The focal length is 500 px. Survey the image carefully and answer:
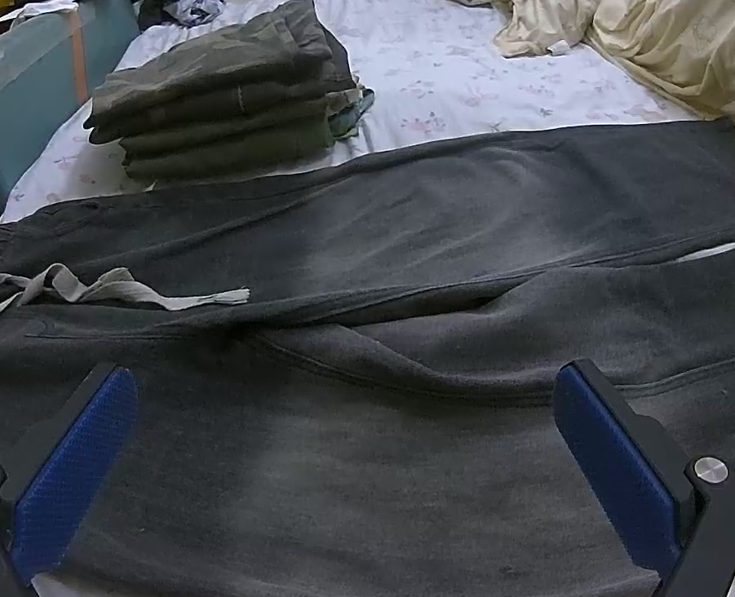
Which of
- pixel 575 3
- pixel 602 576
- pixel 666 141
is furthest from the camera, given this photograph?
pixel 575 3

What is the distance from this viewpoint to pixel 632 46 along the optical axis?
618 mm

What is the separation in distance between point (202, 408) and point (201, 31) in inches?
44.11

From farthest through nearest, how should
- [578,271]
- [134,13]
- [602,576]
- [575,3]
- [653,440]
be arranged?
[134,13], [575,3], [578,271], [602,576], [653,440]

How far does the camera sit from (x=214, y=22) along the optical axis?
1144 millimetres

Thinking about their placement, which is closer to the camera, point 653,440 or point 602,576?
point 653,440

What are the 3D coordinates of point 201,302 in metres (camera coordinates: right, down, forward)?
(-0.143, 0.006, 0.422)

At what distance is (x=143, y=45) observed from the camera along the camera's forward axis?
1025 mm

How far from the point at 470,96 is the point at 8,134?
2.116 feet

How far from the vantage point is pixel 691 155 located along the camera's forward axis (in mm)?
478

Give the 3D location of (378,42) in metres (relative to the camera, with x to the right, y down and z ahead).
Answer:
(0.023, -0.467, 0.838)

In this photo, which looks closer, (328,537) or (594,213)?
(328,537)

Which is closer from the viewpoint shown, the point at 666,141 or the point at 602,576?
the point at 602,576

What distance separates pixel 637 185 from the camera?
44.3cm

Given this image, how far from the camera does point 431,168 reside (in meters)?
0.517

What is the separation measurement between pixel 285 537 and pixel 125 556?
0.100 metres

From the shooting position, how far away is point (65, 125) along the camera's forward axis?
681 millimetres

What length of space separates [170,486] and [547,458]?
0.234m

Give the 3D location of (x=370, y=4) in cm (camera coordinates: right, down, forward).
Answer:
(1.3, -70.5, 106.8)

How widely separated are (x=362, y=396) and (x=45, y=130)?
68.5cm

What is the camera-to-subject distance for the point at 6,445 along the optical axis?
0.993 ft

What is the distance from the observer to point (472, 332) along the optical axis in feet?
1.105

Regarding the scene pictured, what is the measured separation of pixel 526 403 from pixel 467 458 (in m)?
0.053
